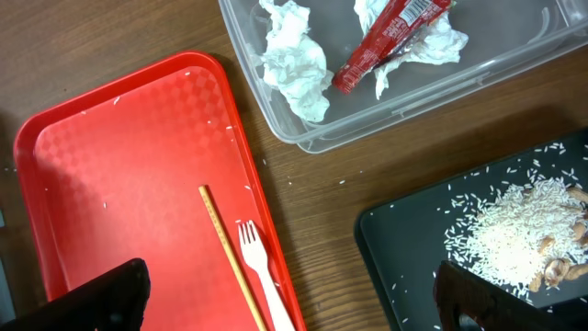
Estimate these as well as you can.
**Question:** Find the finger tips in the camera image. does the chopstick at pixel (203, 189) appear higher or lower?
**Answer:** Higher

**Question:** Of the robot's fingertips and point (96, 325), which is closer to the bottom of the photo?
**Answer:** Point (96, 325)

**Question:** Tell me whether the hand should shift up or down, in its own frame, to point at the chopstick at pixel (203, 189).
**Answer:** Down

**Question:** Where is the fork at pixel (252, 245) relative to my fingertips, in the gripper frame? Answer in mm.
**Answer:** Left 45 mm, down 148 mm, forward 193 mm

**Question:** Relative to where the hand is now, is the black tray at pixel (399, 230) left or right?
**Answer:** Right

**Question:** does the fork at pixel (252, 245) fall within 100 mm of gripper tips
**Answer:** No

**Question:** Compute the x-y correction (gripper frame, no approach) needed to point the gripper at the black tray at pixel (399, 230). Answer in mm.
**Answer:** Right 113 mm, down 123 mm

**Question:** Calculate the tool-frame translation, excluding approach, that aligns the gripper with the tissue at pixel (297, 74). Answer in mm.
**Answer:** Right 4 mm, up 29 mm

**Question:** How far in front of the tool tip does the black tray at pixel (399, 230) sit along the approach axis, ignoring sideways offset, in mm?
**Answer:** 186 mm

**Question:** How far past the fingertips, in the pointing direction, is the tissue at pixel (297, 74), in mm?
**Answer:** 233 mm

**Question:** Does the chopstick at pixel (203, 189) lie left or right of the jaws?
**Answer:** Left

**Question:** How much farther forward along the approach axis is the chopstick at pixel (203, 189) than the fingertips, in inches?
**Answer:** 9.1 in

